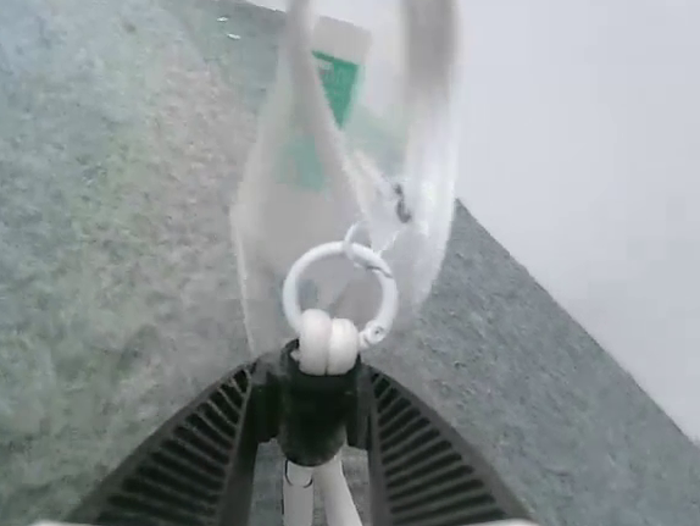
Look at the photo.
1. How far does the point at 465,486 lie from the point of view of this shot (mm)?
Maybe 87mm.
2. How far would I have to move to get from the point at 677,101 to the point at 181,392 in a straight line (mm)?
Around 395mm.
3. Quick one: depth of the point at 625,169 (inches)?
17.5in.
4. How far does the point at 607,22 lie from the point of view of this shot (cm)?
42.8cm.
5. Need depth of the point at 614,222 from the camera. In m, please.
Looks like 0.460m.
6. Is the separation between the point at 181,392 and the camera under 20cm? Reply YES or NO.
NO
